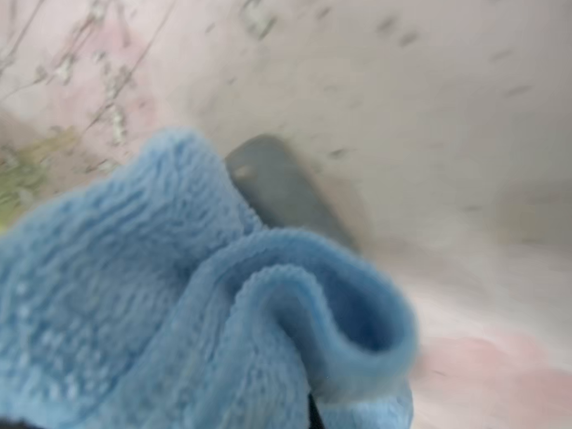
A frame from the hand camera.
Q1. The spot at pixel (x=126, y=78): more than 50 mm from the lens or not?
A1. yes

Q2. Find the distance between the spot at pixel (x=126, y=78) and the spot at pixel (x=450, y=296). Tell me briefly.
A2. About 152 mm apart.

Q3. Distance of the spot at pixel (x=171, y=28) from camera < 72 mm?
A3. no

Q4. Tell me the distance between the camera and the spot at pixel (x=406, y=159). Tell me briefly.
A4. 89 mm or so.

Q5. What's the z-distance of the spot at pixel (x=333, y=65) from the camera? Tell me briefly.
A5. Estimated at 86 mm.

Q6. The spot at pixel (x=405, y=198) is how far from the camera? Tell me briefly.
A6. Around 94 mm.

